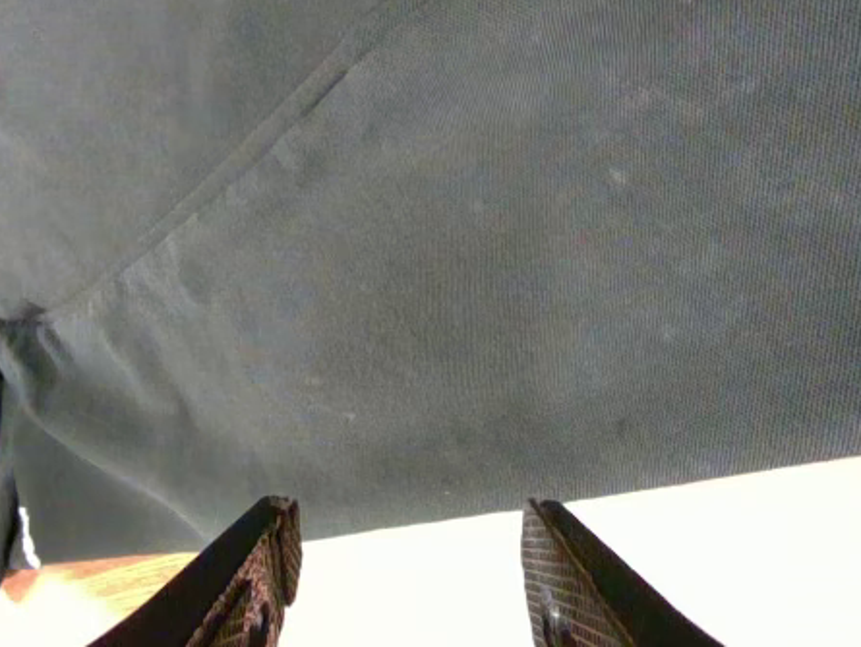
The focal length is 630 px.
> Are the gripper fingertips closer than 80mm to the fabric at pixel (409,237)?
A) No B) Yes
A
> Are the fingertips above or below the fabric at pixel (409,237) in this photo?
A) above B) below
B
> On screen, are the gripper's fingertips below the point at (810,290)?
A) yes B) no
A
